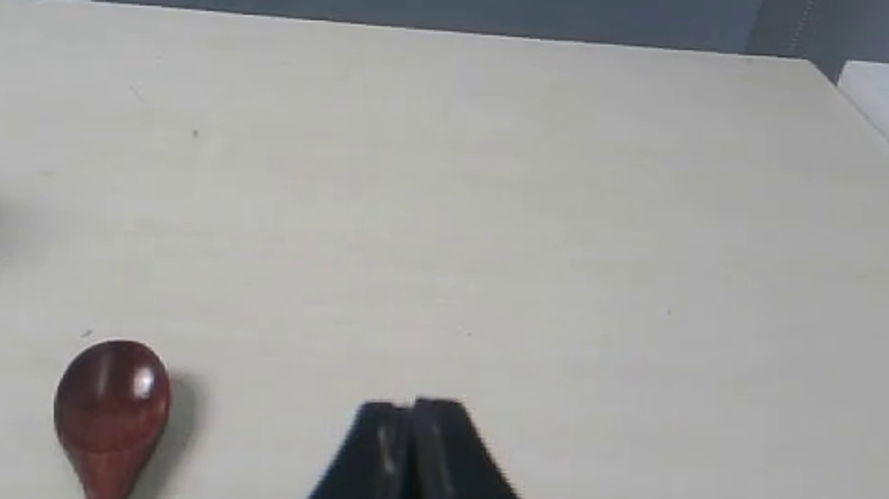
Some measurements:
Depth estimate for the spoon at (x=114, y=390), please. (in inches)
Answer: ~13.1 in
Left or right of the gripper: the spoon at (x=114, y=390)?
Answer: left
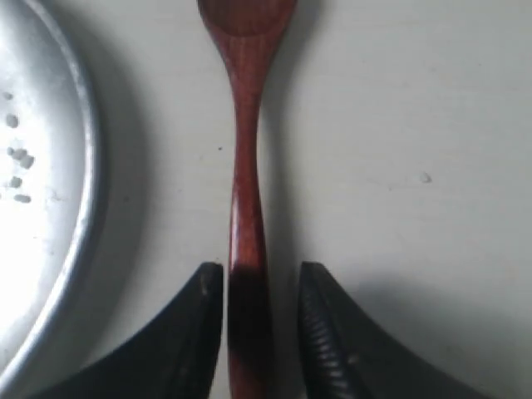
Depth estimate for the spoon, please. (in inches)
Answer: ~5.9 in
